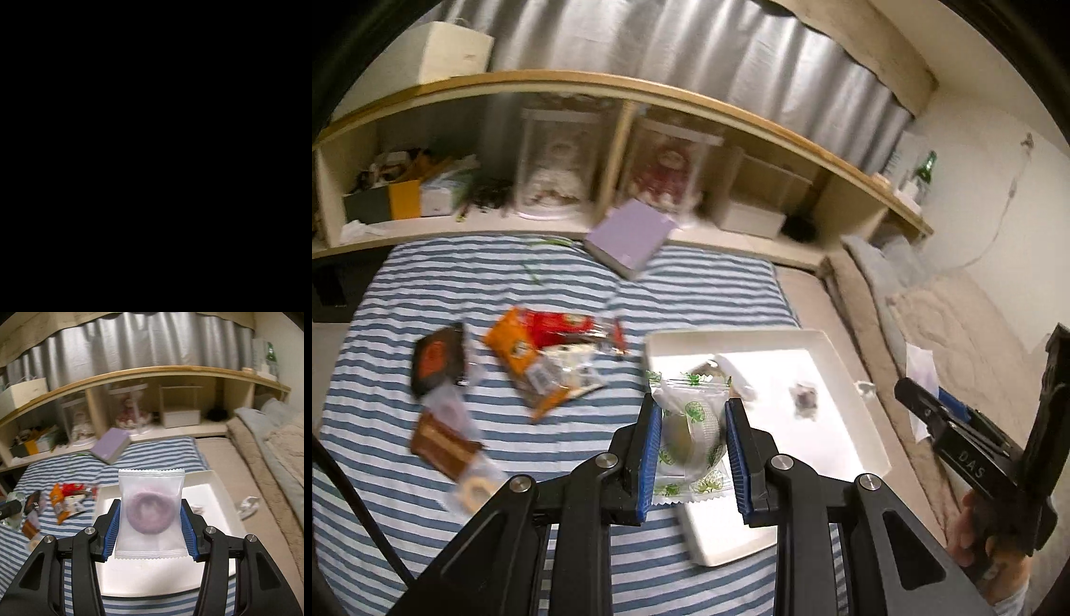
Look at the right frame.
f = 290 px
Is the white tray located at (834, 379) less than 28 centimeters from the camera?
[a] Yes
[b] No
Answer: b
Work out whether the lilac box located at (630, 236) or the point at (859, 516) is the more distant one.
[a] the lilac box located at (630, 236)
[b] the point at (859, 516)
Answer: a
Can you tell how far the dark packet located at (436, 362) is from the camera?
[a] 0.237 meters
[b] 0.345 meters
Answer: a
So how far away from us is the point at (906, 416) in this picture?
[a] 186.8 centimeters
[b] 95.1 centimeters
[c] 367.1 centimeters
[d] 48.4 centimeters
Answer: d
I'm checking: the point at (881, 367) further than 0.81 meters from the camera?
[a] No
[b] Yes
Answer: a
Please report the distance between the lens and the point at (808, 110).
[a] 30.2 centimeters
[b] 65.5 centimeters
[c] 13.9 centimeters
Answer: b
